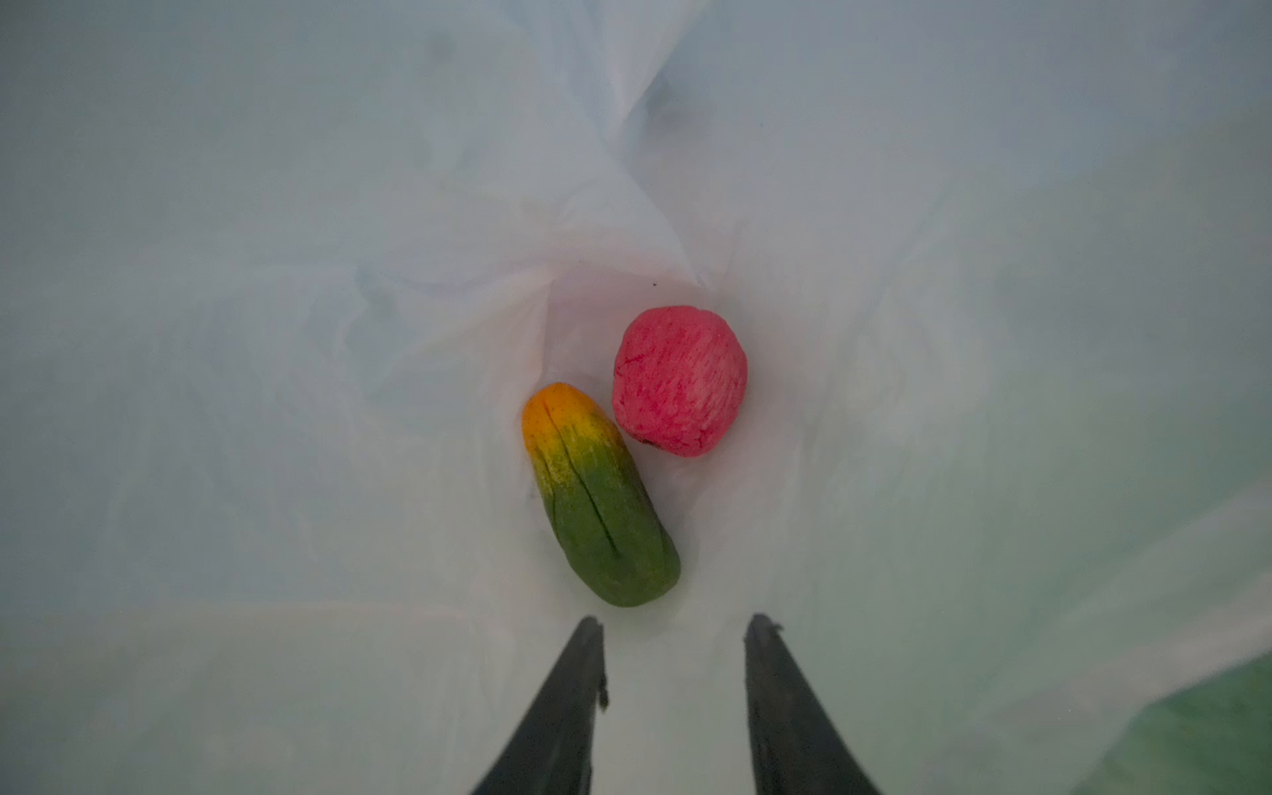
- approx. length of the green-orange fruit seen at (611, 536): 4.5 inches
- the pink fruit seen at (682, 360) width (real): 2.6 inches
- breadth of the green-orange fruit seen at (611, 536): 1.9 inches
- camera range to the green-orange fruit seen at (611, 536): 8.3 inches
